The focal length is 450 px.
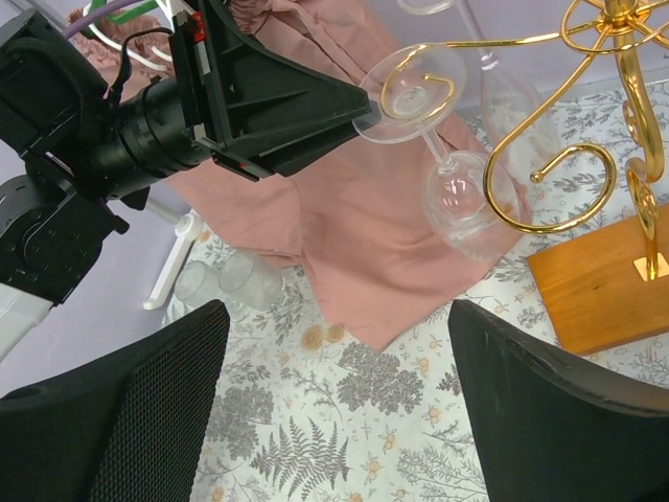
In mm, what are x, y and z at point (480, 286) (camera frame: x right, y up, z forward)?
(177, -43, 545)

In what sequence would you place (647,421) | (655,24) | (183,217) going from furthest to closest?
(183,217) → (655,24) → (647,421)

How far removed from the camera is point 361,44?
0.338m

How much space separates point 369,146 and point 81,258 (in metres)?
0.276

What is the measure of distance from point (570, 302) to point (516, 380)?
42.2 centimetres

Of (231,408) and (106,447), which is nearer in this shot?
(106,447)

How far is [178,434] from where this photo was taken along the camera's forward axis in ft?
0.348

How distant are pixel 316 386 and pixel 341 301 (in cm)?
12.8

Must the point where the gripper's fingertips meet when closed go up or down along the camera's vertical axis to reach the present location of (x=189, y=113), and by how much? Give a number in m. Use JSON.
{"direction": "up", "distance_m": 0.096}

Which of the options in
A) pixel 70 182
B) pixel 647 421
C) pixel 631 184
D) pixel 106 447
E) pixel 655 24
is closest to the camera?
pixel 647 421

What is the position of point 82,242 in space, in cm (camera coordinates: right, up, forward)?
(-16.5, 0.6, 29.6)

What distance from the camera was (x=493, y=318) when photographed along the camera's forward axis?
0.404 ft

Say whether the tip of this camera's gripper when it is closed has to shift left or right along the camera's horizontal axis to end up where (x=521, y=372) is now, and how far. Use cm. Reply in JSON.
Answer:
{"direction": "right", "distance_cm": 3.7}

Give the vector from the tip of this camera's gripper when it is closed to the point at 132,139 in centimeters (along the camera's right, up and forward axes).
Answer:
(-12.4, 8.8, 12.7)

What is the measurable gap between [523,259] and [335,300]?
0.234 meters

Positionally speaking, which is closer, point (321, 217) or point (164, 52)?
point (164, 52)

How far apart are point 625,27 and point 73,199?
32.3 cm

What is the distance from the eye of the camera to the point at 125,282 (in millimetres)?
871

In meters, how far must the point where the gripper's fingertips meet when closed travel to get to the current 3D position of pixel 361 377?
0.455

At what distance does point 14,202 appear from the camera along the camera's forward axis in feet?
0.940

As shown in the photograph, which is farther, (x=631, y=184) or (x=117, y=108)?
(x=631, y=184)

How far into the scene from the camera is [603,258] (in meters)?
0.461

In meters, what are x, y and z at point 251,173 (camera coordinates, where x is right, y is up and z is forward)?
(-0.054, 0.051, 0.297)

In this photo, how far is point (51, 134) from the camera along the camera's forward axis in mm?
266

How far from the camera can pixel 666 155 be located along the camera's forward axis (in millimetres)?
493

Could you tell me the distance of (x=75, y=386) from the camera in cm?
8.0

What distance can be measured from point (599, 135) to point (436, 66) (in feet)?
1.326
